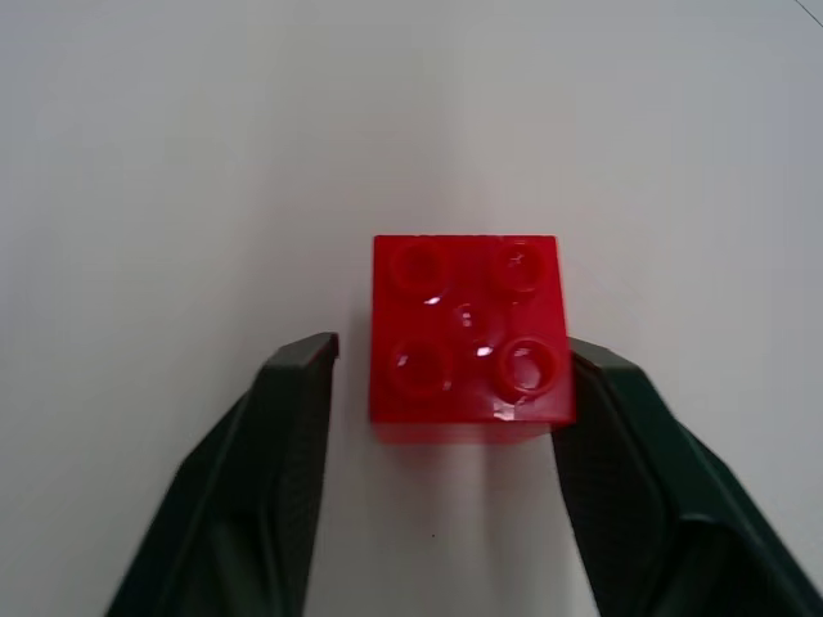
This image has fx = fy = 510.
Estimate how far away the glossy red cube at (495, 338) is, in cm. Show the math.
Real span ≈ 3.1 cm
Edge pixels: (370, 338), (567, 338)
Span in the image = 567 - 370 = 197 px
Depth = focal length × real span / span in the image = 510 × 3.1 / 197 = 8.0 cm
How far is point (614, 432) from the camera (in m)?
0.068
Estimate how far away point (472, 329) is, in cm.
8.1
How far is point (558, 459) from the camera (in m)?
0.089
